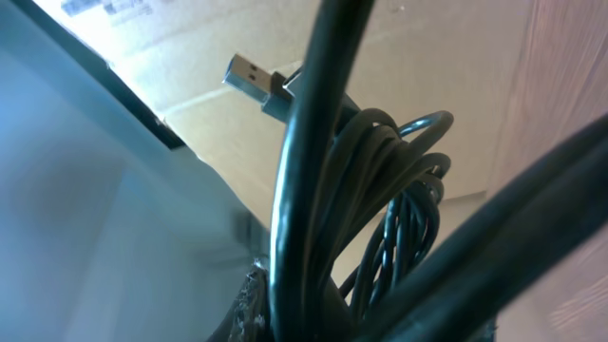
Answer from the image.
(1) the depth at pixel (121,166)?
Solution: 8.9ft
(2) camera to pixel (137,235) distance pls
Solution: 9.2ft
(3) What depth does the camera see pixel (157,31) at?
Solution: 1.7ft
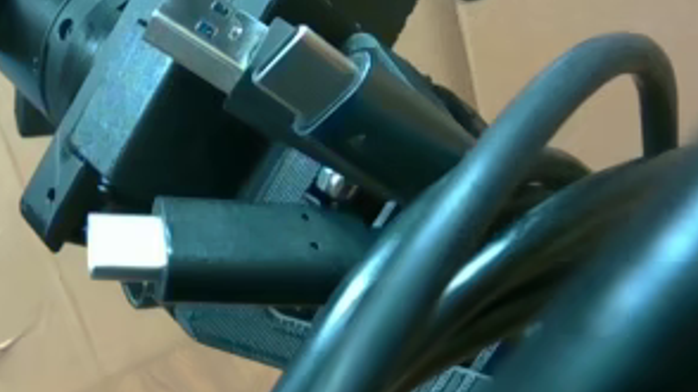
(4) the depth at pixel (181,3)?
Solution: 0.4ft
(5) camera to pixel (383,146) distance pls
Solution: 0.4ft
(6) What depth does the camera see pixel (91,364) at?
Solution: 3.2ft
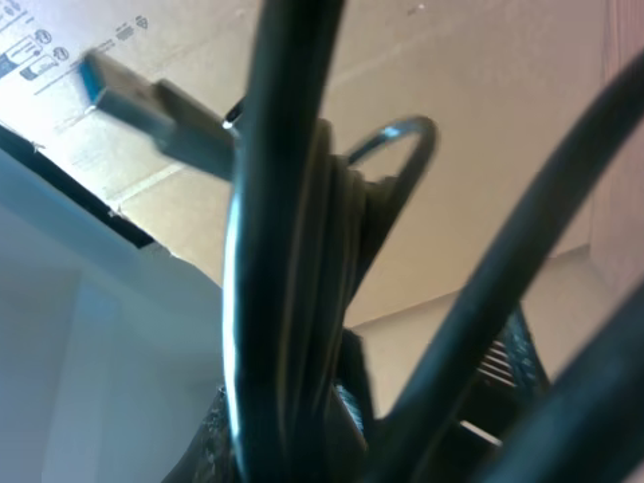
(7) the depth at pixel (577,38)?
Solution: 2.0ft
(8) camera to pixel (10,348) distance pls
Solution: 7.4ft
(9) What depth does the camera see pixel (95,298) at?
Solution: 9.2ft
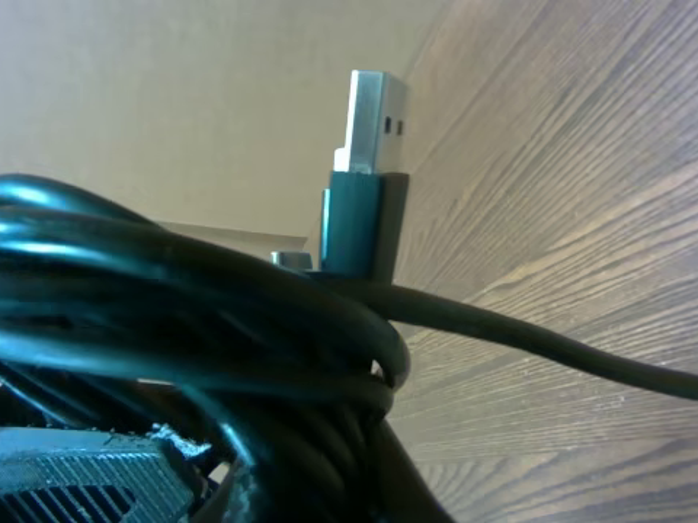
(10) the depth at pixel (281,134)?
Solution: 2.6ft
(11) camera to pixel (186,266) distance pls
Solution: 0.2ft
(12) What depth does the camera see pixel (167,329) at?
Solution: 0.2ft
